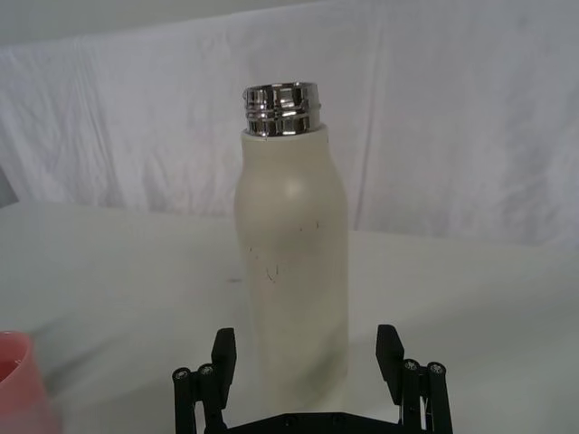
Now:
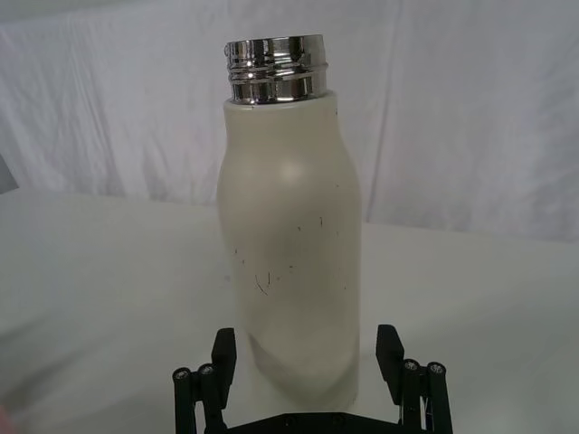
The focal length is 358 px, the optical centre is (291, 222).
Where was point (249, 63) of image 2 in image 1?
[262, 107]
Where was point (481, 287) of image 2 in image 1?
[457, 286]
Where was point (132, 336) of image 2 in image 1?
[145, 335]
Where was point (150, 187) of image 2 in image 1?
[150, 199]
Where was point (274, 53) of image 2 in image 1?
[281, 100]
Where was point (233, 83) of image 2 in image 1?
[249, 120]
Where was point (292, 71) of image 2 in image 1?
[295, 113]
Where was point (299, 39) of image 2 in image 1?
[300, 90]
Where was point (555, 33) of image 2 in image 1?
[515, 62]
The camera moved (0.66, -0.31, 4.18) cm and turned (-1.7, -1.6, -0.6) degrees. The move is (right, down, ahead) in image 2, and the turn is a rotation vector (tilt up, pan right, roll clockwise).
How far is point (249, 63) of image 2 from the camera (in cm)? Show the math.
Match in image 1: (262, 107)
Lens distortion: small
With the camera's turn undone = (262, 107) rotated by (1.7, 1.6, 0.6) degrees = (273, 95)
Parallax in y = 95 - 63 = 32 px
Pixels from centre = 95 - 222 = -127 px
Depth = (focal length * move down - pixels from centre * move ahead) / parallax = (358 * (-0.31) - (-127) * 4.18) / 32 = (-110.98 - (-530.86)) / 32 = 419.88 / 32 = 13.1 cm
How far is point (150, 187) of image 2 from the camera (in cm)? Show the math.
Match in image 1: (150, 199)
Lens distortion: small
With the camera's turn undone = (150, 199) rotated by (1.7, 1.6, 0.6) degrees = (161, 187)
Parallax in x = 161 - 150 = 11 px
Pixels from centre = 161 - 291 = -130 px
Depth = (focal length * move right - pixels from centre * move ahead) / parallax = (358 * 0.66 - (-130) * 4.18) / 11 = (236.28 - (-543.4)) / 11 = 779.68 / 11 = 70.9 cm
